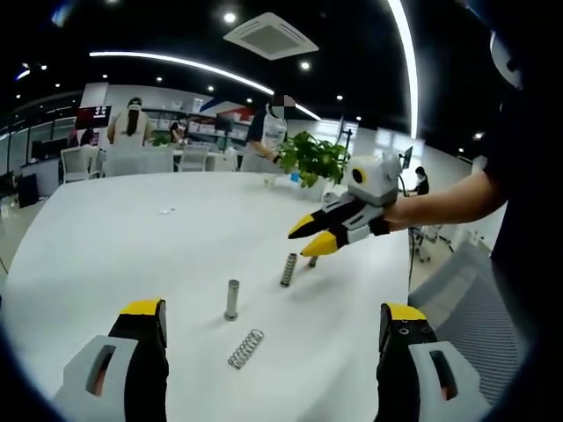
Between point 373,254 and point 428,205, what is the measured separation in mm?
242

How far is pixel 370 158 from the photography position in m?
0.238

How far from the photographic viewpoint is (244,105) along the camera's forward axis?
16.227 feet

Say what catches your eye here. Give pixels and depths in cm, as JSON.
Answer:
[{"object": "loose spring", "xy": [245, 348], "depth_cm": 15.9}, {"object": "bare metal pin", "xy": [233, 298], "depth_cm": 18.7}]

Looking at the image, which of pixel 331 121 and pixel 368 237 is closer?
pixel 368 237

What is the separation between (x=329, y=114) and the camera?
4759mm

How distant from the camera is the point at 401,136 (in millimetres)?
3806

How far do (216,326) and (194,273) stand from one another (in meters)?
0.105

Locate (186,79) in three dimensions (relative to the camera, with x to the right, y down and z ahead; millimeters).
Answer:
(-2424, -3692, 3478)

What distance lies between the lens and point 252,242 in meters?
0.399

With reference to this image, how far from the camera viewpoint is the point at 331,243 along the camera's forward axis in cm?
24.1

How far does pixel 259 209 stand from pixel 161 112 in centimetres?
494.8

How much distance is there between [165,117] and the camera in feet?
12.034

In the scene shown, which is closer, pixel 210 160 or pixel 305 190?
pixel 305 190

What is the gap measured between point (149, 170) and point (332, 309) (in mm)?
1224

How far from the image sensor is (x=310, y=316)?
22.9 cm

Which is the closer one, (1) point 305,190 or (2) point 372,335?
(2) point 372,335

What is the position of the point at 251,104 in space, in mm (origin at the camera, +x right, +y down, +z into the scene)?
(-840, -3563, 4991)
